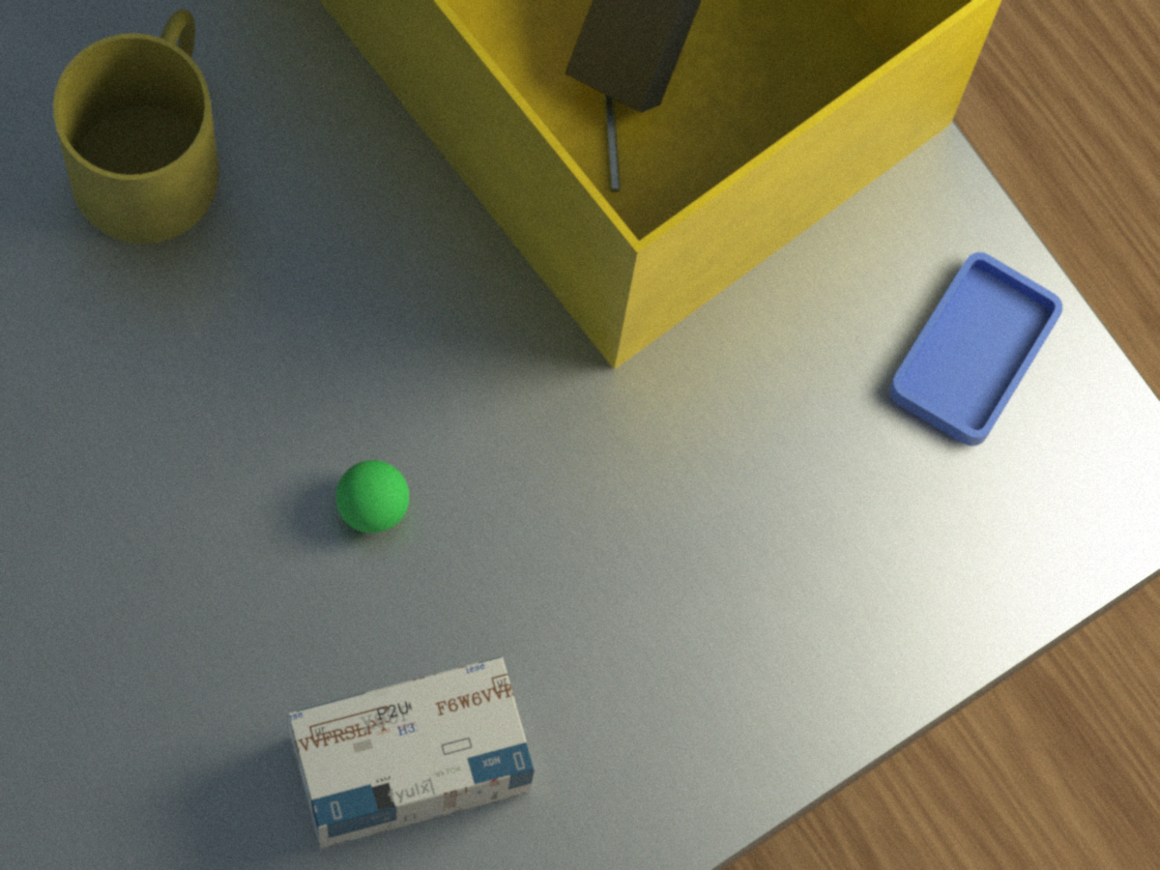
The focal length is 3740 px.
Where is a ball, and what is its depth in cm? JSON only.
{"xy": [372, 496], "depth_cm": 215.7}
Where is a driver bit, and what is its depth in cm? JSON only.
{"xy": [611, 143], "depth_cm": 225.8}
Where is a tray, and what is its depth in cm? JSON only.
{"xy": [975, 349], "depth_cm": 224.0}
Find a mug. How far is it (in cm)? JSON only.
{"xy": [139, 130], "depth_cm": 225.1}
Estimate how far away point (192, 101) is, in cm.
220.9
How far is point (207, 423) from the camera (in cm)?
220.8
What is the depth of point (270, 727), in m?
2.161
